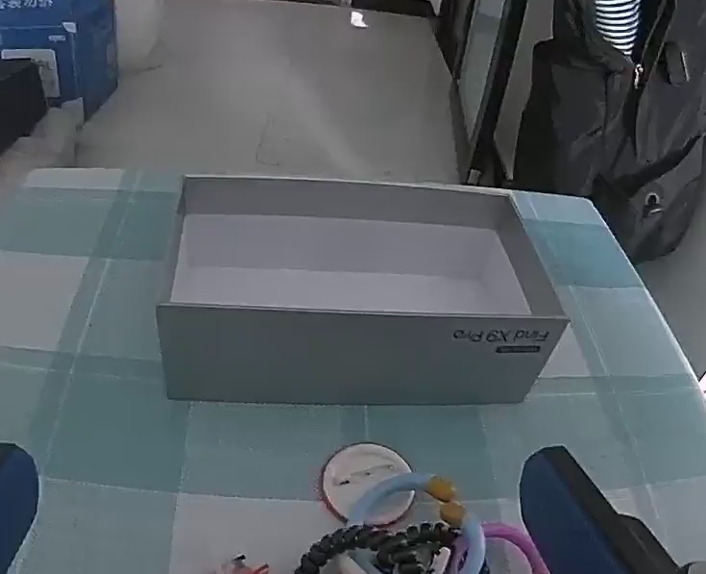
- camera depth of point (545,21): 93.3cm.
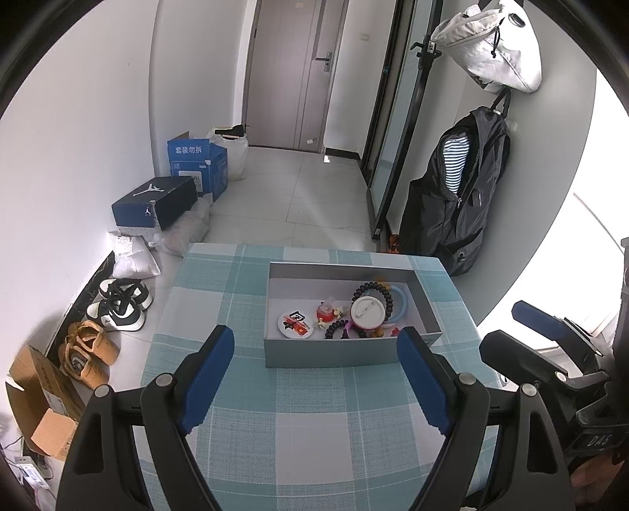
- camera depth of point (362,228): 129.5cm.
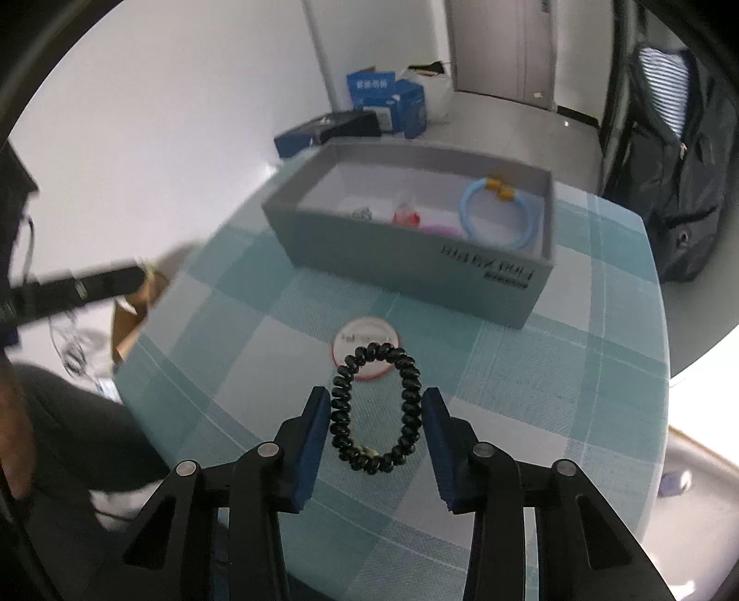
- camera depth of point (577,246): 18.9cm.
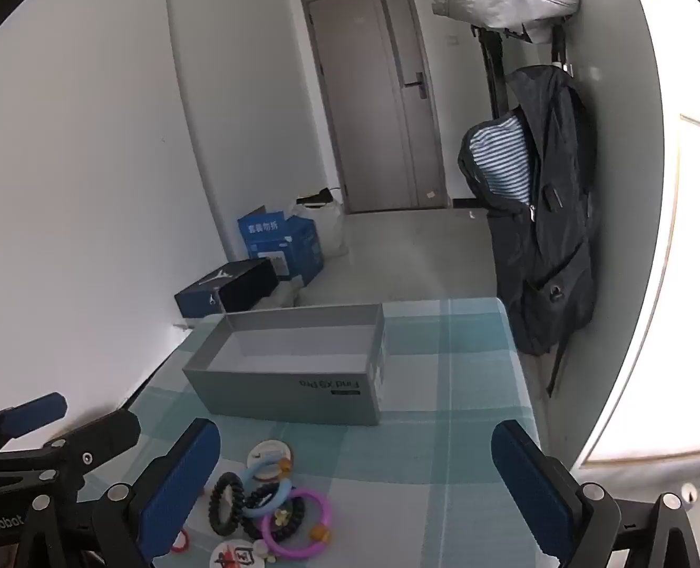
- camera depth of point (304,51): 209.3cm.
